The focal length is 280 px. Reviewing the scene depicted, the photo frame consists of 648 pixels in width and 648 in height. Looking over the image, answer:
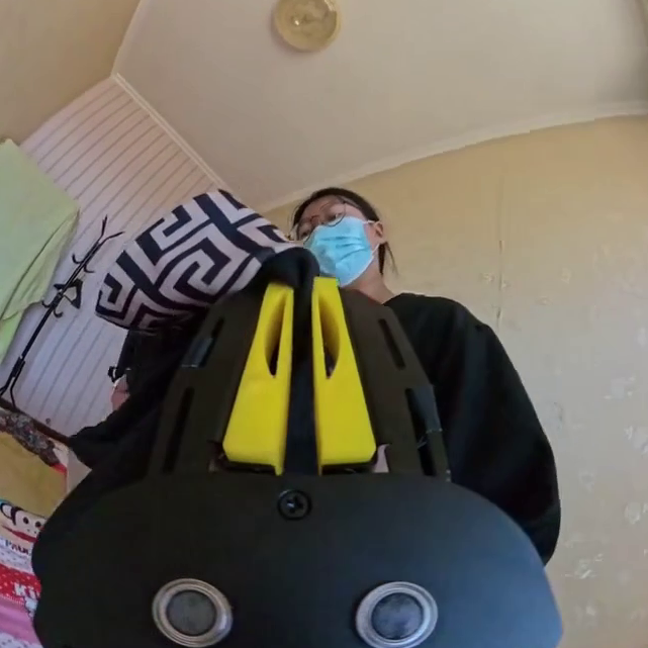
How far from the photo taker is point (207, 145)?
7.216ft

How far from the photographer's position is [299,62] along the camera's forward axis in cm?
128.2

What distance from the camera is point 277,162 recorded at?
2.164 m

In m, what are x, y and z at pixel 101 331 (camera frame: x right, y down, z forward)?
(-1.840, 0.121, 1.934)

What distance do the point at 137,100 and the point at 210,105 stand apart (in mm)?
949

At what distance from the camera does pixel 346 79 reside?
4.296 ft

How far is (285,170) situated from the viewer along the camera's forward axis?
7.265 feet

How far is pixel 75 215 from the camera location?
4.939 feet

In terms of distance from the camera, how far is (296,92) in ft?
4.905

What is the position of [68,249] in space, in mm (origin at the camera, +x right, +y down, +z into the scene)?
(-1984, -507, 1595)

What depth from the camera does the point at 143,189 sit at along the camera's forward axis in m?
2.056

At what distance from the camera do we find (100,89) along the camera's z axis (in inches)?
59.96

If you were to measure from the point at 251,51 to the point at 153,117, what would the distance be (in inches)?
56.17

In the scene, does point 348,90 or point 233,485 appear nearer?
point 233,485

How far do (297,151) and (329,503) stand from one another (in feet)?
7.862

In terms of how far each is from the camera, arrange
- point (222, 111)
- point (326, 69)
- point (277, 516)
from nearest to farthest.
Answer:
point (277, 516) → point (326, 69) → point (222, 111)

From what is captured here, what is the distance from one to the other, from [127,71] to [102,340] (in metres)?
2.508

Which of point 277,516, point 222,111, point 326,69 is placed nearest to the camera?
point 277,516

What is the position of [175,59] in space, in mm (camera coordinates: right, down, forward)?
(-1161, -2036, 1389)

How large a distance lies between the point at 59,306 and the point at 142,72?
216.3 cm

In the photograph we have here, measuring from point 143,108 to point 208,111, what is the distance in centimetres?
85.5

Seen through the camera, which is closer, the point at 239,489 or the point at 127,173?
the point at 239,489

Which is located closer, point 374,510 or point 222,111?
point 374,510
